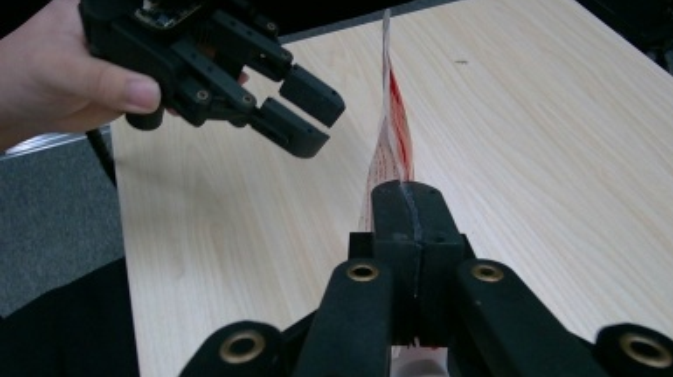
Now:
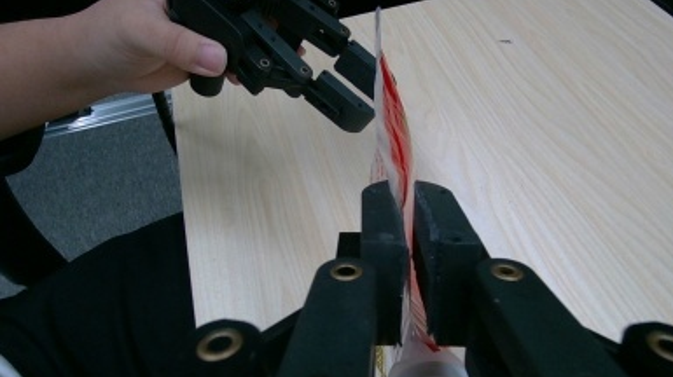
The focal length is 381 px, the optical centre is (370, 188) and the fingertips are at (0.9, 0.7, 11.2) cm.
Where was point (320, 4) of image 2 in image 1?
[258, 28]
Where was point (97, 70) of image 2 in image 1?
[10, 113]
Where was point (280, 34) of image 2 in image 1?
[217, 62]
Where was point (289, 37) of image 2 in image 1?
[227, 65]
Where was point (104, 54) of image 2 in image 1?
[16, 96]
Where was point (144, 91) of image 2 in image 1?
[71, 131]
